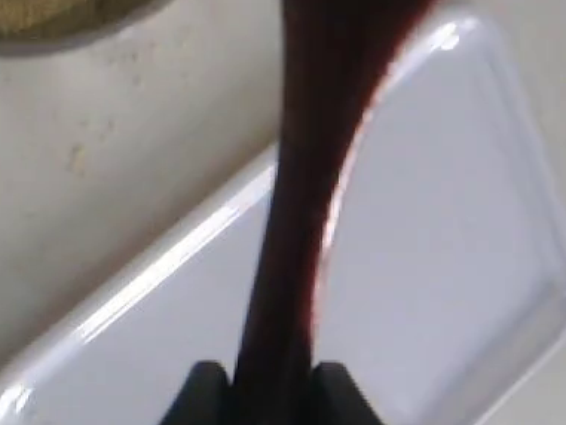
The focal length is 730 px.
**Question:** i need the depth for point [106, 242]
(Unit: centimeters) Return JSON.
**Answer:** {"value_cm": 26.5}

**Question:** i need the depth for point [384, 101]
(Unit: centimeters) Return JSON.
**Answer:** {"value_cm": 30.6}

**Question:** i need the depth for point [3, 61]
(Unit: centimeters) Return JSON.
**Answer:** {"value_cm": 23.4}

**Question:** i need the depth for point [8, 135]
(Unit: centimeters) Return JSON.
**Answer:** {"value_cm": 24.1}

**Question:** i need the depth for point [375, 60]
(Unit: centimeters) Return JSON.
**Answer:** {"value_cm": 8.1}

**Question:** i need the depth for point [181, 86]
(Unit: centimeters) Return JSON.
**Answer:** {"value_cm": 26.4}

